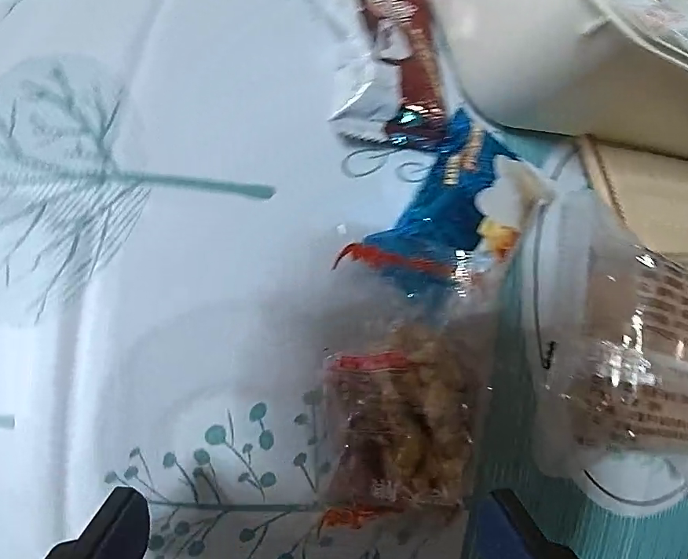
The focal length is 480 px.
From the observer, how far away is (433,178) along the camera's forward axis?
0.16 metres

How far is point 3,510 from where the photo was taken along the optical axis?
0.375 ft

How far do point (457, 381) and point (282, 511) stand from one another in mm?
70

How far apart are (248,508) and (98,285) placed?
3.38 inches

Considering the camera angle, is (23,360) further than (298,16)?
No

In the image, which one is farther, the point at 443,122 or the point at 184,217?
the point at 443,122

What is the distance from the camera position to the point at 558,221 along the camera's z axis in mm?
196

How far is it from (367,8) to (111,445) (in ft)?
0.57

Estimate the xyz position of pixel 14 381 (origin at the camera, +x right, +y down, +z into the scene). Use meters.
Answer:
(-0.103, 0.028, 0.124)

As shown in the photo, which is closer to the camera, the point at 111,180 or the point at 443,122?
the point at 111,180

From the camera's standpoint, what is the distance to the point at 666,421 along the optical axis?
0.490 ft

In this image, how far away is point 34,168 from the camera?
0.448ft

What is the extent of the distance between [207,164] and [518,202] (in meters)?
0.11

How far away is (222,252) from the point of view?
15.1 centimetres

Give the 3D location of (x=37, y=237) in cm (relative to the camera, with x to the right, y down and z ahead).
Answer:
(-9.7, -1.8, 13.4)

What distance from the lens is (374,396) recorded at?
0.13m

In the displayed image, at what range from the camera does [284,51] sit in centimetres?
17.1
